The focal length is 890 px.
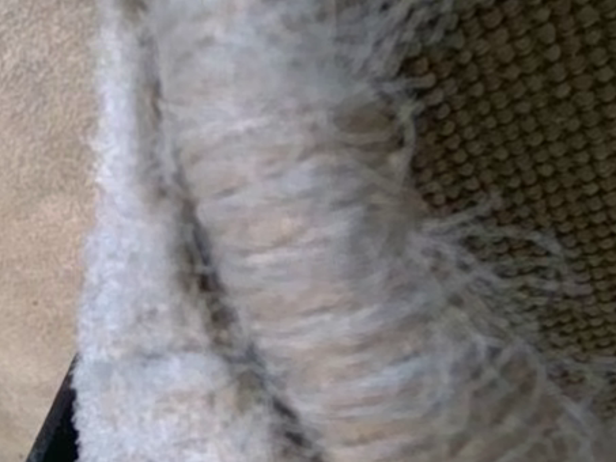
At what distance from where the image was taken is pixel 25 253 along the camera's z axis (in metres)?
0.535

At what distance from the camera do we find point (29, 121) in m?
0.455

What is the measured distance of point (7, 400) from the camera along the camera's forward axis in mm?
685

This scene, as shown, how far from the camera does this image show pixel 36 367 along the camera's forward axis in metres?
0.622

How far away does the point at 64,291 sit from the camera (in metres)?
0.537

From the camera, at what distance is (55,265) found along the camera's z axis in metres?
0.524
